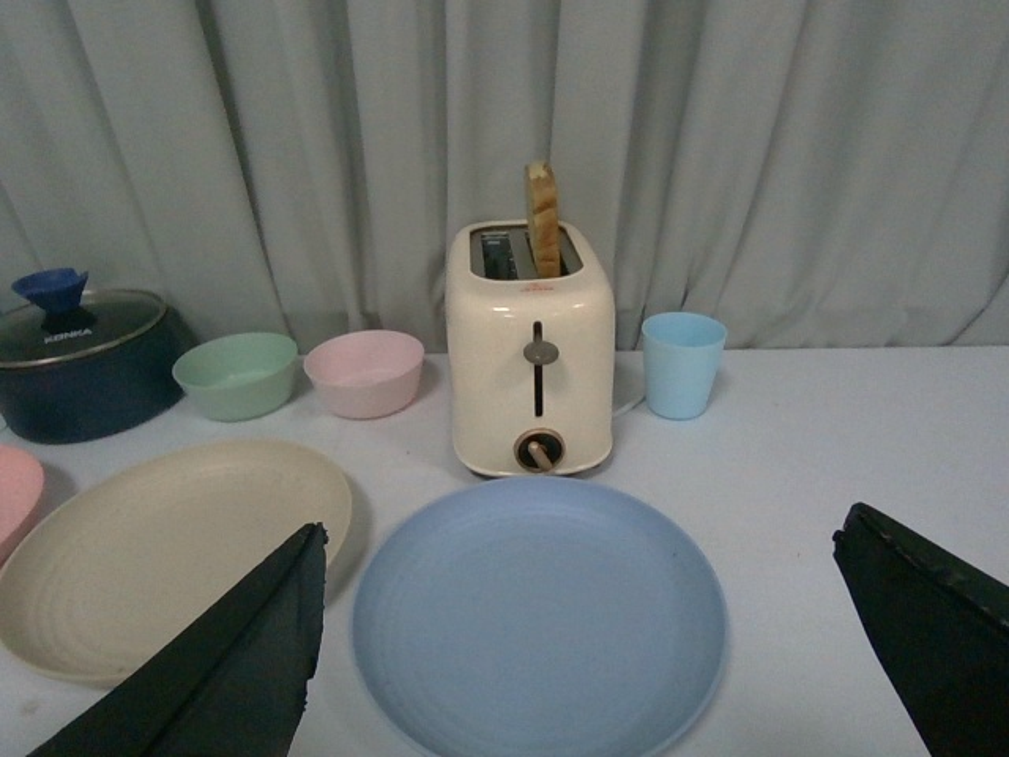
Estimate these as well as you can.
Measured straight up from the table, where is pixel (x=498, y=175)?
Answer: 20.5 cm
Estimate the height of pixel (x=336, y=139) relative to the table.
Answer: 24.1 cm
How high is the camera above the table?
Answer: 33.5 cm
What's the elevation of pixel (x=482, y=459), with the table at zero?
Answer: 3.0 cm
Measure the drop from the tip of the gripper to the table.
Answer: 26.4 cm
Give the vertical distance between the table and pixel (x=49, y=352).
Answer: 9.1 cm
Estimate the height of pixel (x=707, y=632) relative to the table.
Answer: 1.9 cm
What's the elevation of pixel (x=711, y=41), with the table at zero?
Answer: 31.4 cm
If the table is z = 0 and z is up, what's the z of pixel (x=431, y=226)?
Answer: 15.6 cm
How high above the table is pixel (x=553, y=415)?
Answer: 7.0 cm
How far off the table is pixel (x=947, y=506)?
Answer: 0.0 cm
